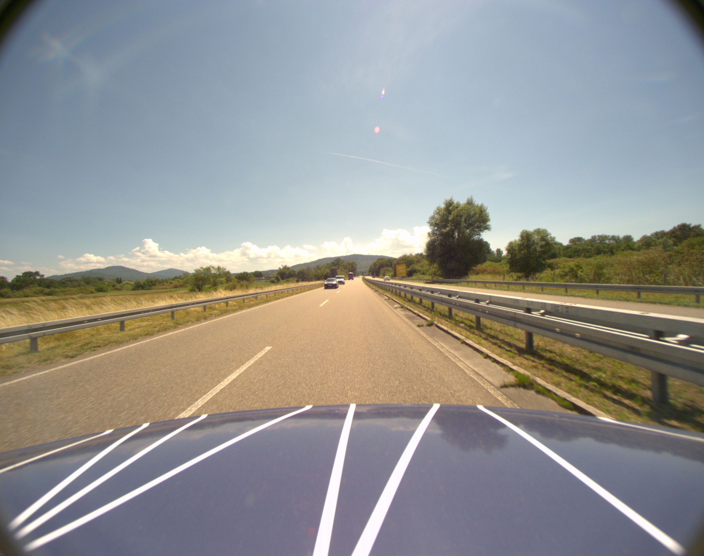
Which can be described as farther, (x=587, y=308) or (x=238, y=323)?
(x=587, y=308)

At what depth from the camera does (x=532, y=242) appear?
4858 cm

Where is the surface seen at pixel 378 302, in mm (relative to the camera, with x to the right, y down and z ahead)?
(1630, 1415, 15899)

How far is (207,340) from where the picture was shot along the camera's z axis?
704 centimetres

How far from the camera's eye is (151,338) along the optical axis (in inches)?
289

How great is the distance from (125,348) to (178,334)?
1.50 metres

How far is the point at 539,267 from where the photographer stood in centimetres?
4944

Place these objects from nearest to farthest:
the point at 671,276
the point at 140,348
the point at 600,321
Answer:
the point at 140,348
the point at 600,321
the point at 671,276

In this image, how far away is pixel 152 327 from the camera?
8382 mm

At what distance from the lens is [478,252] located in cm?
4224

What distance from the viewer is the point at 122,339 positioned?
23.0 ft

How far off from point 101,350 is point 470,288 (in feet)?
94.7

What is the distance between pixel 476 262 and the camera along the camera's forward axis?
40759 mm

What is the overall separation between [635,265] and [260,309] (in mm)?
27537

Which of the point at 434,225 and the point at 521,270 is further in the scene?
the point at 521,270

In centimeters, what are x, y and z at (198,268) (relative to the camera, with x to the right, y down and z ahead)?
(-3049, -236, 4866)

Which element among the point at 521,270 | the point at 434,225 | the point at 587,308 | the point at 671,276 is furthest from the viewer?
the point at 521,270

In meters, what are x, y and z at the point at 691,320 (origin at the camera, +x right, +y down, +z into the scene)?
(10.87, 1.26, 7.94)

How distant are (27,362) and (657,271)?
32.9 metres

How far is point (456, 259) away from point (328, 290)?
2319 cm

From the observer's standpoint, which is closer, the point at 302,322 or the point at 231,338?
the point at 231,338

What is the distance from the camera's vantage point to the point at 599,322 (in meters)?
7.92

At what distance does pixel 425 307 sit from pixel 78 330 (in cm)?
1207
